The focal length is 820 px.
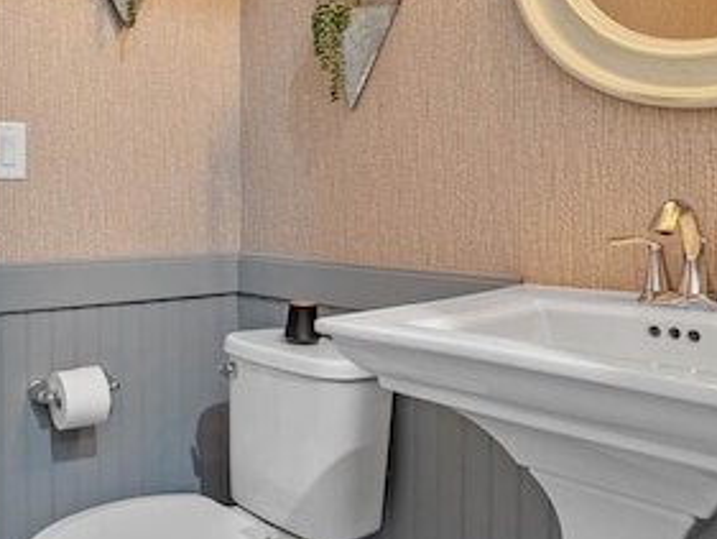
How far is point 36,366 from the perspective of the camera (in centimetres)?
167

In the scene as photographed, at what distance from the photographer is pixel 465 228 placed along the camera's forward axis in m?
1.57

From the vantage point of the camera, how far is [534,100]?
1.47m

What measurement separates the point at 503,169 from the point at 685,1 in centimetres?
38

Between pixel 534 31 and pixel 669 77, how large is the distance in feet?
0.76

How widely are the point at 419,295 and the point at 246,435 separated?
44 centimetres

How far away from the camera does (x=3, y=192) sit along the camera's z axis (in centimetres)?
159

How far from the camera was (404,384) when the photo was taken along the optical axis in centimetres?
112

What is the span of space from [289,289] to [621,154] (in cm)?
80

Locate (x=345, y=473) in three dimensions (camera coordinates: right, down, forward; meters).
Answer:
(-0.03, 0.38, 1.59)

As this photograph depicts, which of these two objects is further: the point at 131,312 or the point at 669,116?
the point at 131,312

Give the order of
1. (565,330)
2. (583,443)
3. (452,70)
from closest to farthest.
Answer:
(583,443), (565,330), (452,70)

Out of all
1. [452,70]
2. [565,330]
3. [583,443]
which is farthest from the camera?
[452,70]

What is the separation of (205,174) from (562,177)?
0.87 meters

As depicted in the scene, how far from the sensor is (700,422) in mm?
858

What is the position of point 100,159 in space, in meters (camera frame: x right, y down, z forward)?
(-0.58, -0.24, 1.75)

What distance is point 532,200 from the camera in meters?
1.48

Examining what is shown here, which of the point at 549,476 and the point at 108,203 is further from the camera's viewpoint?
the point at 108,203

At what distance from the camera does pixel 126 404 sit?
5.97 ft

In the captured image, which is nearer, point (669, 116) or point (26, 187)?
point (669, 116)

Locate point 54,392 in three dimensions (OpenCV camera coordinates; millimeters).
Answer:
(-632, 256, 1644)

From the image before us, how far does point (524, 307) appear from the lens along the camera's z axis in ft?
4.32

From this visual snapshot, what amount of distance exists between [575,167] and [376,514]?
2.47 ft
